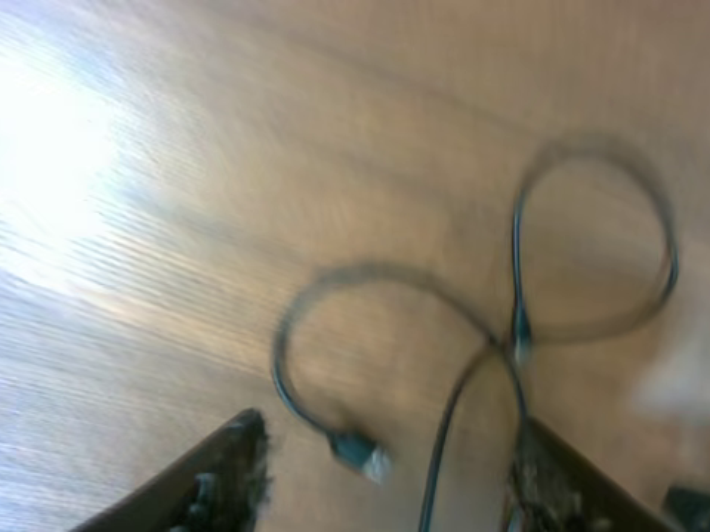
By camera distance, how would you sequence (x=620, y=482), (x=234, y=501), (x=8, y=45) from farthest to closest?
(x=620, y=482) → (x=8, y=45) → (x=234, y=501)

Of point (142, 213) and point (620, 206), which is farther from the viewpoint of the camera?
point (620, 206)

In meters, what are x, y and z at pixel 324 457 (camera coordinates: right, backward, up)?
(-0.013, -0.218, -0.086)

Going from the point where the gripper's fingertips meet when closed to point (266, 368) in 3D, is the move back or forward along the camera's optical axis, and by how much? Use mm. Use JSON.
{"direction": "forward", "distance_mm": 120}

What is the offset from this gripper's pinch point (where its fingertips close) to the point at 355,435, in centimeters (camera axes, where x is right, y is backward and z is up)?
(-0.7, -12.4, -4.3)

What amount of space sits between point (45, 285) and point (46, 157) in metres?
0.052

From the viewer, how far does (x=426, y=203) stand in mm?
228

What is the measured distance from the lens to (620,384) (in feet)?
0.802

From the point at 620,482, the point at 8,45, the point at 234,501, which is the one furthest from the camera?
the point at 620,482

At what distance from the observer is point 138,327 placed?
207 mm

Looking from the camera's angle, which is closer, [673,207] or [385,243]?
[385,243]

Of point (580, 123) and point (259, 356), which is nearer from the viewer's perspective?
point (259, 356)

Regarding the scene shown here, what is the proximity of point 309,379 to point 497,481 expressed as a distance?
0.108 metres

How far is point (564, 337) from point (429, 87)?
0.143 meters

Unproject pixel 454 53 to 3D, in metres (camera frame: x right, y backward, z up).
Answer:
(0.050, -0.233, 0.105)

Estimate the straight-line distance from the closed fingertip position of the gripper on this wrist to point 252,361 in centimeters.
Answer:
13.0

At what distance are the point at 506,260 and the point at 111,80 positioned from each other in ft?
0.635

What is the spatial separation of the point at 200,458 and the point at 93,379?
0.511ft

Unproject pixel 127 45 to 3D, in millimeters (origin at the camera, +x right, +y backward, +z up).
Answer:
(-94, -209, 93)

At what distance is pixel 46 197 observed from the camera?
0.664 ft

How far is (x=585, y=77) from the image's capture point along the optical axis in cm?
24.5

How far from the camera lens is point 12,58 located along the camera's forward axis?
0.201 meters

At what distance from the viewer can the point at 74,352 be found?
0.202 metres

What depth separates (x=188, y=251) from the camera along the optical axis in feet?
0.691

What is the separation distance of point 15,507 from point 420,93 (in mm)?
244

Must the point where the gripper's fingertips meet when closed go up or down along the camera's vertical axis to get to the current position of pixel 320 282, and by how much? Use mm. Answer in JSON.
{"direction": "up", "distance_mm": 26}

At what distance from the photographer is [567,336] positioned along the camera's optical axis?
240 mm
